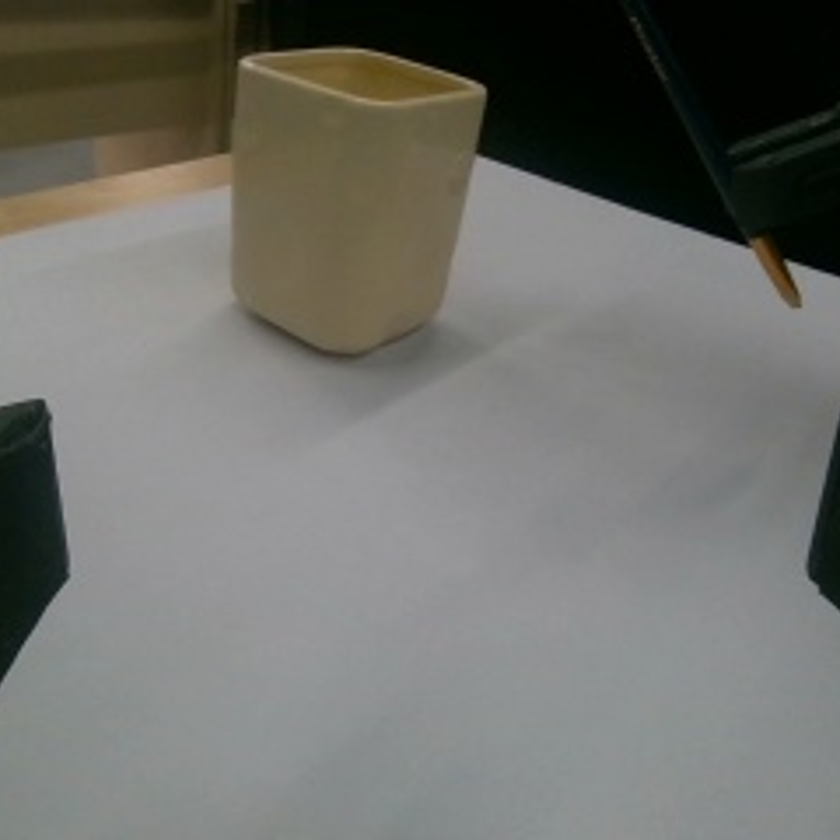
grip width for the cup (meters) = 0.10
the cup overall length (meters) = 0.14
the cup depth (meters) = 0.27
